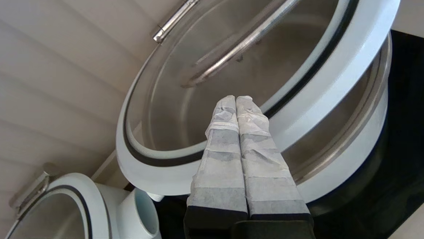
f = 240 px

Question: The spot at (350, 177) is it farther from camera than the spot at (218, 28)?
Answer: no

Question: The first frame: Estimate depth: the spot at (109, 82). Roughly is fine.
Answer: 477 millimeters

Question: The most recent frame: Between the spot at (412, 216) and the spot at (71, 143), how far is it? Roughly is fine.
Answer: 576 millimeters

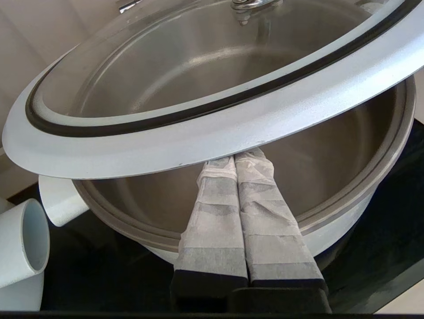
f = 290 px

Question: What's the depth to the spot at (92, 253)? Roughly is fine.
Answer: 336 millimeters

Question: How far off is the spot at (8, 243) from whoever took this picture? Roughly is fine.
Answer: 251 millimeters

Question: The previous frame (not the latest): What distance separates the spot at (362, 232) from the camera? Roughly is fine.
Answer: 256 millimeters

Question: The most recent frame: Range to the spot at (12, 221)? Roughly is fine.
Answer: 263 millimeters

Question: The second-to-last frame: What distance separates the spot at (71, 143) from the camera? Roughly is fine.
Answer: 506 millimeters

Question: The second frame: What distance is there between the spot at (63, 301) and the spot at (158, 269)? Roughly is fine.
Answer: 112 millimeters

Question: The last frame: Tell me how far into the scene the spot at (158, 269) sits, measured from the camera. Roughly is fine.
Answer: 305 millimeters

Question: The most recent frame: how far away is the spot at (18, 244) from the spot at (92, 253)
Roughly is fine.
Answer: 98 millimeters

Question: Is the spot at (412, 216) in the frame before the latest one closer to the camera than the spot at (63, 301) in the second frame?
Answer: yes

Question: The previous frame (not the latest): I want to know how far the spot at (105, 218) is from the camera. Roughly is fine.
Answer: 311 millimeters

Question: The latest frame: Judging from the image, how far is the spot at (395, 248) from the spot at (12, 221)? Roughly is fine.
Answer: 367 millimeters

